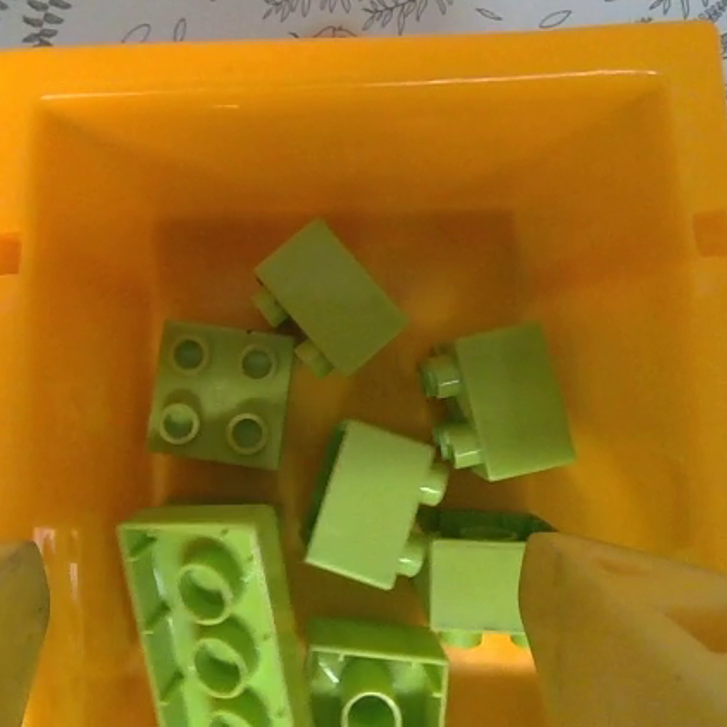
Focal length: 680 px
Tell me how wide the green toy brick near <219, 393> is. About 3.1 cm
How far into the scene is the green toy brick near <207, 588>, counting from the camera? About 13.7 cm
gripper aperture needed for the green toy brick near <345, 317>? About 1.9 cm
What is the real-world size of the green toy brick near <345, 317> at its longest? About 3.1 cm
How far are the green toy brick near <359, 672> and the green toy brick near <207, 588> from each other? About 4.3 cm
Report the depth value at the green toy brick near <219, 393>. About 15.7 cm
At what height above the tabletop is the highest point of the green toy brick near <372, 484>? About 3.6 cm
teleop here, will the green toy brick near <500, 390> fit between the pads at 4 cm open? Yes
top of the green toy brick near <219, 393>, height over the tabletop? About 2.7 cm
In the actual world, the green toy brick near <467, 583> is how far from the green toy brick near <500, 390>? About 4.1 cm
